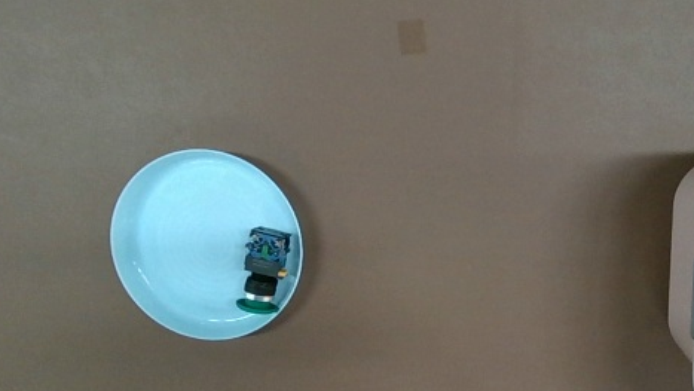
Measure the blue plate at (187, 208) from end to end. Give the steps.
Real span ≈ 18.4 cm
Opposite edges: (206, 150), (206, 338)
Span in pixels = 338 − 150 = 188 px
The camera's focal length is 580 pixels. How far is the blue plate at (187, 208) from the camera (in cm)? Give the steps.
Depth = focal length × real span / span in pixels = 580 × 18.4 / 188 = 56.8 cm
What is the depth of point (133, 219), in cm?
56.2
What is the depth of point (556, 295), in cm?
56.9
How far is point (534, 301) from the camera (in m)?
0.571
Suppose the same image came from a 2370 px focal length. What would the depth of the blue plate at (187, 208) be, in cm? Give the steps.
Depth = focal length × real span / span in pixels = 2370 × 18.4 / 188 = 232.0 cm
